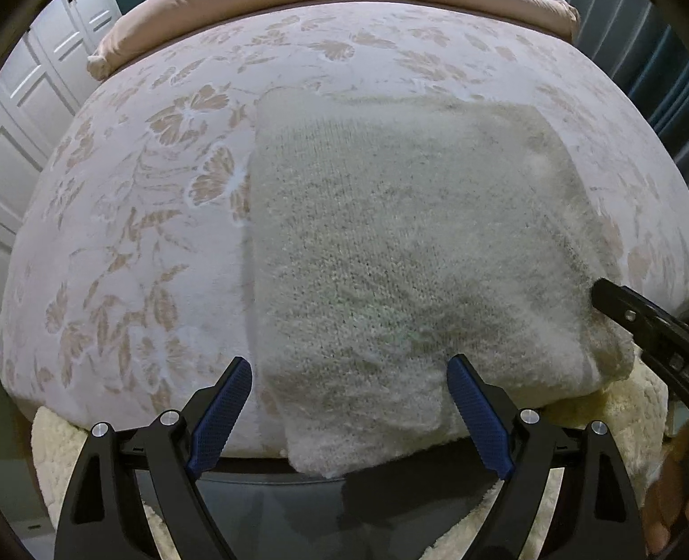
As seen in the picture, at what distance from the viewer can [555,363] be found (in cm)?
9.8

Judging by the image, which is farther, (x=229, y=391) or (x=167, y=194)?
(x=167, y=194)

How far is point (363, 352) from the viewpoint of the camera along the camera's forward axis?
102 millimetres

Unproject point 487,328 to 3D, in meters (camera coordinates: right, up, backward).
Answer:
(0.061, -0.021, -0.104)

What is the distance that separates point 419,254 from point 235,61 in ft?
1.316

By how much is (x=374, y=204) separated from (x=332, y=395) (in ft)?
0.275

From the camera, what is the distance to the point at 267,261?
12.4 centimetres

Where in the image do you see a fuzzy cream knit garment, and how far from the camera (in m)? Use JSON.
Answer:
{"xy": [393, 255], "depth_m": 0.112}

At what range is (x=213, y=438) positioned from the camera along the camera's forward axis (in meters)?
0.069

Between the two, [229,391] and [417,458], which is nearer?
[229,391]

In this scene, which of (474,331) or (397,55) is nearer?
(474,331)

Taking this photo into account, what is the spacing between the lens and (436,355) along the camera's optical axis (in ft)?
0.339

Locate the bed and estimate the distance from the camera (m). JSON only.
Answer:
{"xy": [138, 201], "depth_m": 0.204}

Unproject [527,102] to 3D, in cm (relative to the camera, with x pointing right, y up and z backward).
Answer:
(23.6, 23.3, -24.0)

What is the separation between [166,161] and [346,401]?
0.272 metres

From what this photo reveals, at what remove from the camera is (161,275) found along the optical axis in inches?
7.12

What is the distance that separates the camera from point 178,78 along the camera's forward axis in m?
0.290

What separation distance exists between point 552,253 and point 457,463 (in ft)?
0.460

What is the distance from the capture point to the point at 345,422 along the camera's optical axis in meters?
0.099
